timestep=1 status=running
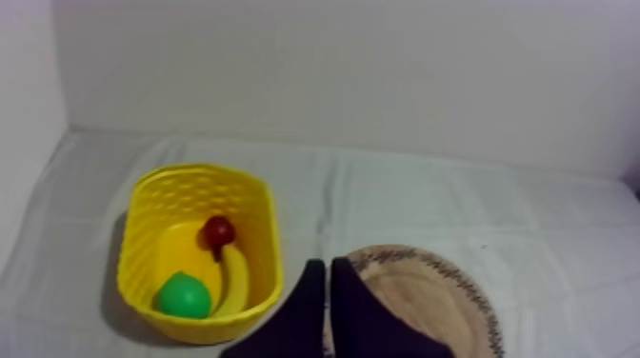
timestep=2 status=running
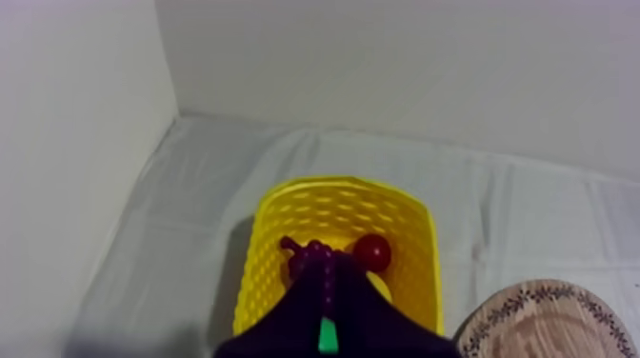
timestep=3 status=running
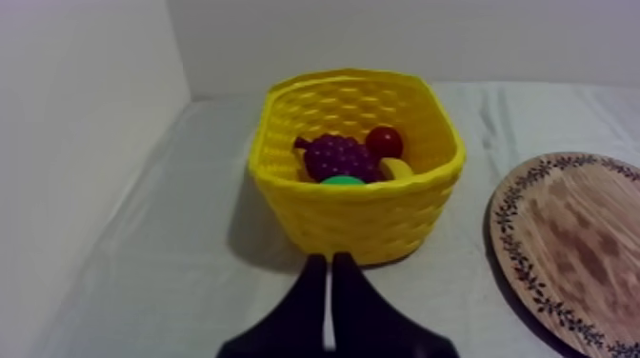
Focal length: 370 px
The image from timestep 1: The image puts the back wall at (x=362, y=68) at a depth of 70.1 centimetres.
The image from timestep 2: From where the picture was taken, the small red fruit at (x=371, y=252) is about 45.0 centimetres away.
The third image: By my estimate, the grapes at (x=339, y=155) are 40.9 centimetres from the camera.
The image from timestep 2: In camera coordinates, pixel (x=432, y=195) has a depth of 57.2 centimetres.
